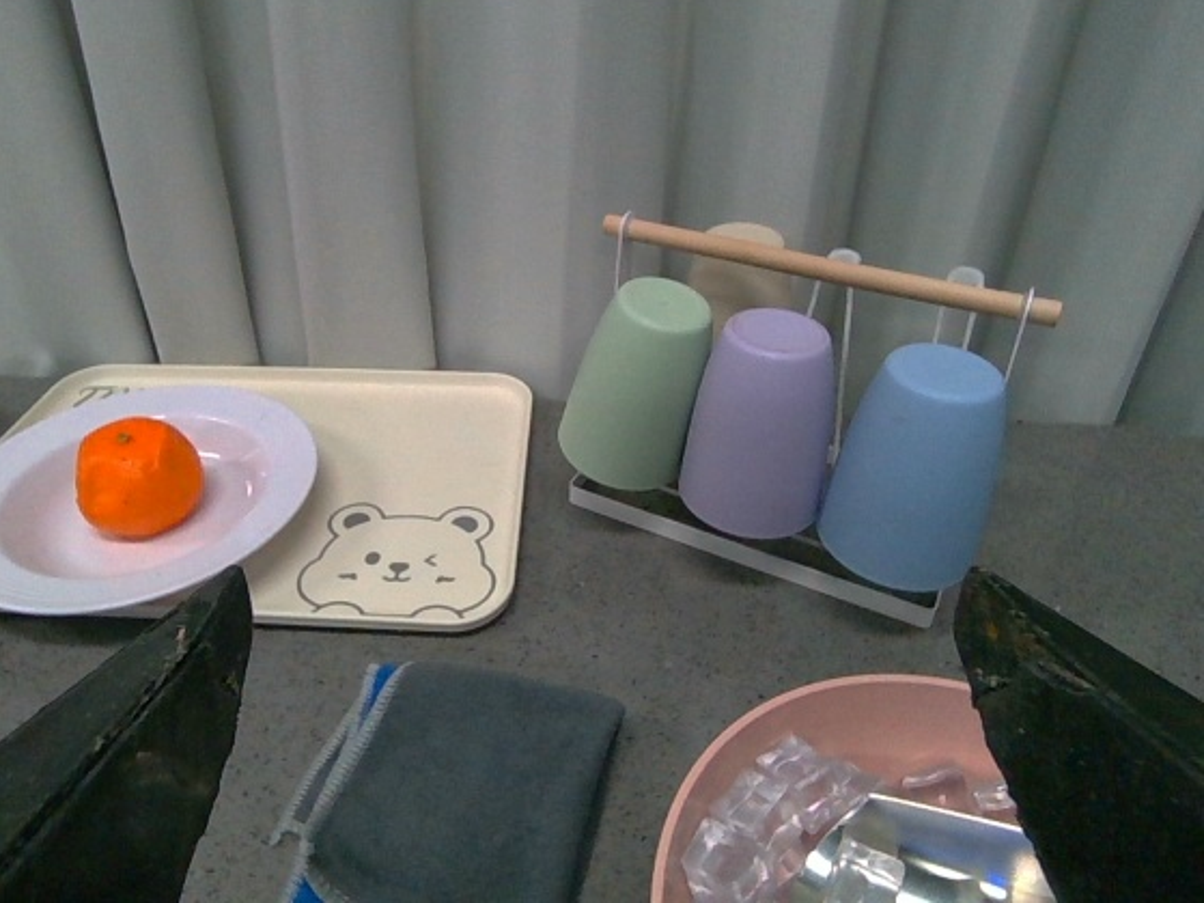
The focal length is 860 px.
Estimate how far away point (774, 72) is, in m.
0.561
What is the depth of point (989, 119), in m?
0.558
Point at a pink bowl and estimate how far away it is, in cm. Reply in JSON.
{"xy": [894, 725], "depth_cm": 32.7}
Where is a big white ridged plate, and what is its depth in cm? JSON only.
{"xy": [20, 548], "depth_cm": 51.4}
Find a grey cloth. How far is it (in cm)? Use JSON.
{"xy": [455, 785], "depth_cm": 37.9}
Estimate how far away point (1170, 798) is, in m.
0.071
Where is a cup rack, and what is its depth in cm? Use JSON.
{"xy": [800, 559], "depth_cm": 50.8}
